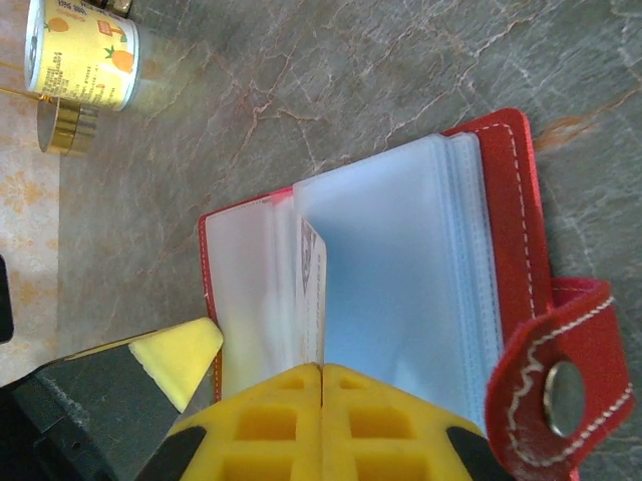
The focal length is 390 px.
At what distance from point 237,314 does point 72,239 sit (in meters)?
0.363

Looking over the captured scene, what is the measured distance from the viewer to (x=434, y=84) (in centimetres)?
11.5

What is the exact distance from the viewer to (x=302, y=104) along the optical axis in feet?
0.520

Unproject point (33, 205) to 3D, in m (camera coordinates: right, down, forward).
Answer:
(-0.413, -0.044, 0.551)

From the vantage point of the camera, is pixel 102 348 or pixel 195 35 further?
pixel 195 35

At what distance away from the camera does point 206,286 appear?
0.196 m

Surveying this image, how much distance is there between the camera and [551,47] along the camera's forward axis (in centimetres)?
9.3

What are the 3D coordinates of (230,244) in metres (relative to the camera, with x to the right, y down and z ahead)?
(-0.043, 0.003, 0.178)

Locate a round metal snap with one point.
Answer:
(564, 399)

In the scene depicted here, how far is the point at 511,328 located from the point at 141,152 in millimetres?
280

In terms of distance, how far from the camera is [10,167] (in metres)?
0.537

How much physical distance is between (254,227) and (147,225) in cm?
14.4

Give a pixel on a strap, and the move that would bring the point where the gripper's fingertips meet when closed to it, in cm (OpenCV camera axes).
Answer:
[577,311], offset (4.2, -2.3, -2.7)

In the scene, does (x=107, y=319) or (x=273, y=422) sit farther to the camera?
(x=107, y=319)

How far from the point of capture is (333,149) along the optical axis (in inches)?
5.69

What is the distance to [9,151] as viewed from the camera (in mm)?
538

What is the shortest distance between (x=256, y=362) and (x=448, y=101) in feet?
0.401

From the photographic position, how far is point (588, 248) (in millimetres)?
86

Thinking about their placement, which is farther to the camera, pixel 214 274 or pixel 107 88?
pixel 107 88
